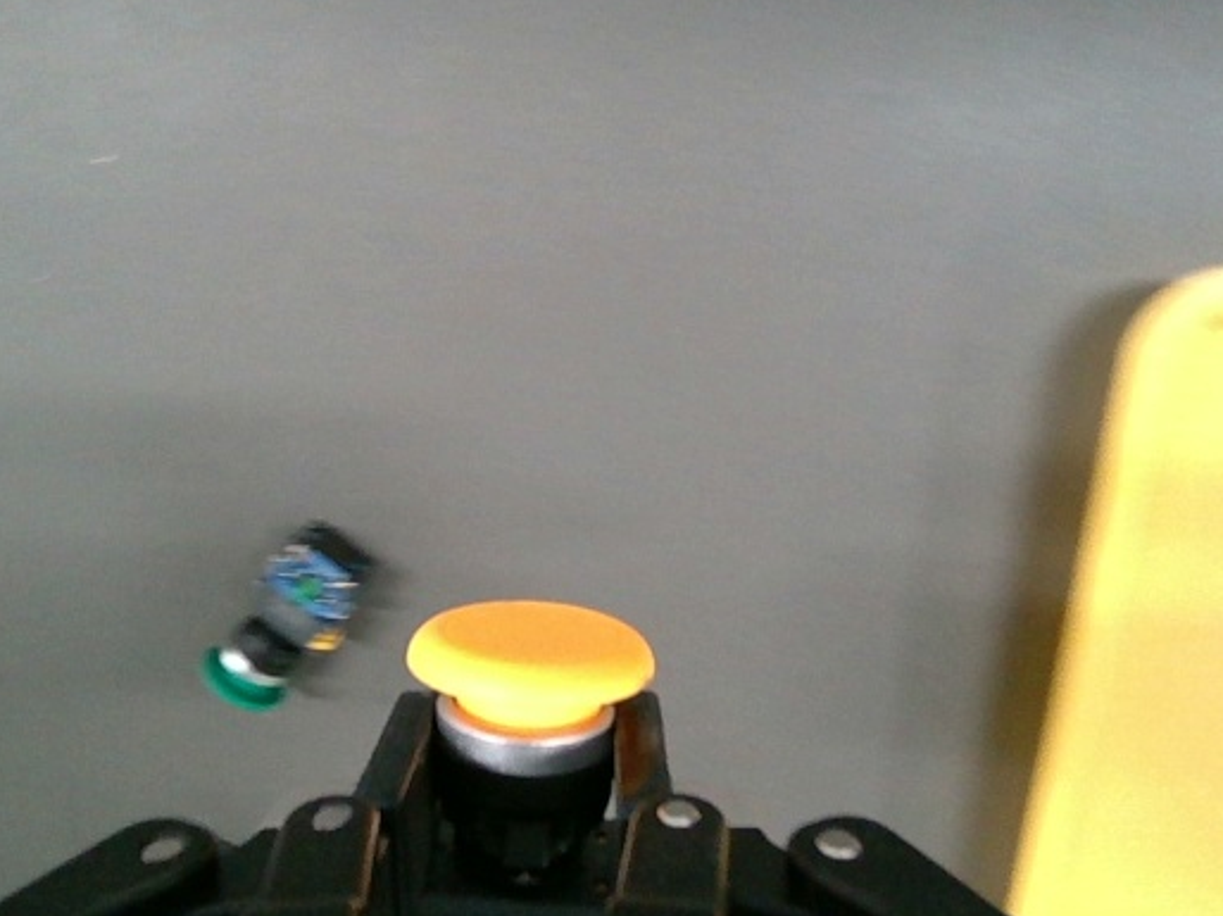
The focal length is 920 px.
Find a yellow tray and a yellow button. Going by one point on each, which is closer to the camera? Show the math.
Yellow tray: pixel (1171, 836), depth ≈ 40.9 cm
Yellow button: pixel (531, 667), depth ≈ 14.0 cm
Compare the depths: 14.0 < 40.9
Closer: yellow button
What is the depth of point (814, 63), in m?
0.350
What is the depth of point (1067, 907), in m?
0.419
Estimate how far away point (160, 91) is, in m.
0.368
